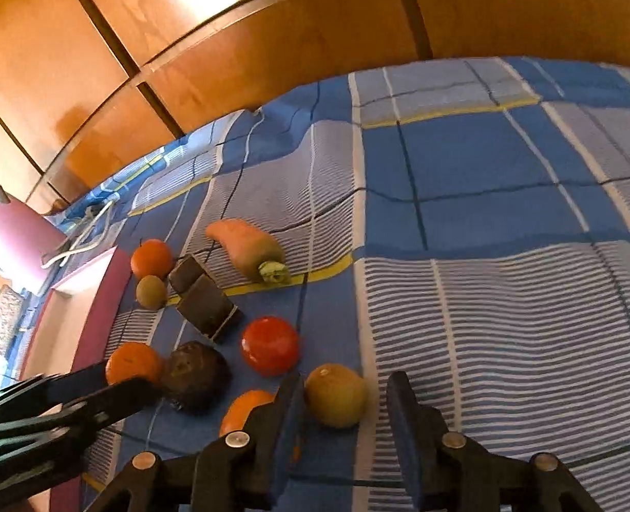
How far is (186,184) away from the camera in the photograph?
0.349 metres

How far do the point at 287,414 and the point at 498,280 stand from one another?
0.111 m

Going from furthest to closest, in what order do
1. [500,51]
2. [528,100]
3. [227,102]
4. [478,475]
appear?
[227,102]
[500,51]
[528,100]
[478,475]

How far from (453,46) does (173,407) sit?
46.9 centimetres

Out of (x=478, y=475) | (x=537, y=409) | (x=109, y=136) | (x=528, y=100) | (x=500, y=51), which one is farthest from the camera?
(x=109, y=136)

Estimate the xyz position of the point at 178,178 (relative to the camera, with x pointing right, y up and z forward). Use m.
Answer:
(-0.170, 0.100, 0.361)

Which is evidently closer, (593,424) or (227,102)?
(593,424)

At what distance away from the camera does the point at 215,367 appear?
148 millimetres

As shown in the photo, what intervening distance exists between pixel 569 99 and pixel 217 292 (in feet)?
1.080

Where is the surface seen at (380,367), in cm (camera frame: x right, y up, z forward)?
(2.6, -4.5, 12.1)

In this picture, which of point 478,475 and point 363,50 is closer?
point 478,475

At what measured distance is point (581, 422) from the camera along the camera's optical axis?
2.90 inches

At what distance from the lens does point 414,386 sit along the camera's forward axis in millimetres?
108

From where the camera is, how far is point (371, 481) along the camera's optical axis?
3.71 inches

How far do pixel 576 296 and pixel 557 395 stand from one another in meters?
0.049

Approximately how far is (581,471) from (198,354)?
18.3 centimetres

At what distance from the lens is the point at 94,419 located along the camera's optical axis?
0.348 feet

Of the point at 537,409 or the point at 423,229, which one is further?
the point at 423,229

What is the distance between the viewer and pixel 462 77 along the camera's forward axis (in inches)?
10.13

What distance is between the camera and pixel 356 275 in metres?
0.150

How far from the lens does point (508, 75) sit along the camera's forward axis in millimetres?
237

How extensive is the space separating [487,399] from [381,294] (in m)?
0.065

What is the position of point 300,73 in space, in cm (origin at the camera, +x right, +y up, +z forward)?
(-2.4, 24.6, 37.5)
